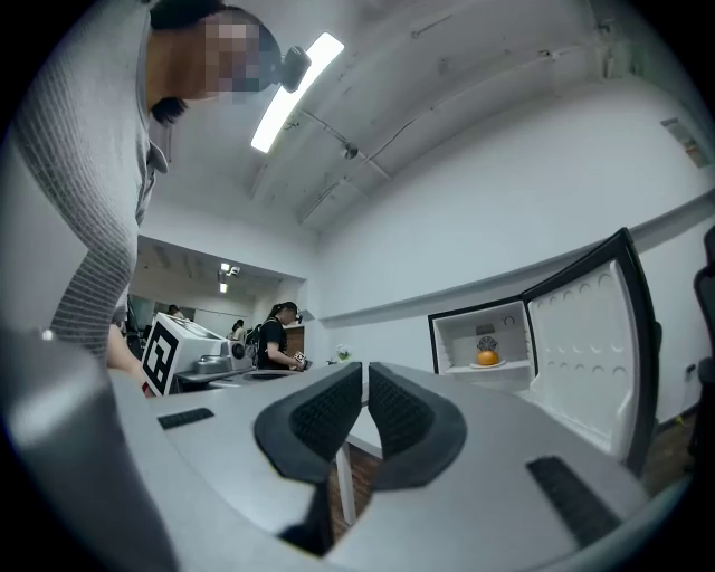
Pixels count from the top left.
[INFO] farther target (the spot at column 458, row 310, the spot at column 324, row 295): the spot at column 324, row 295
[INFO] the spot at column 408, row 355 camera distance: 4.8 ft
[INFO] direct distance the spot at column 492, row 280–the spot at column 408, row 355: 3.2 ft
[INFO] measured distance the spot at column 337, row 219 to the spot at column 458, row 310: 8.2 ft
[INFO] range the spot at column 324, row 295 to the spot at column 330, row 220: 4.5 ft
[INFO] distance camera to the spot at column 255, row 240: 7.2 ft
[INFO] sensor-to-spot at column 330, row 220 distance: 9.5 ft
